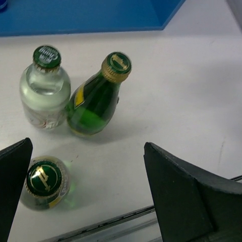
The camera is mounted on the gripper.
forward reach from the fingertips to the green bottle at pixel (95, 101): 8.7cm.
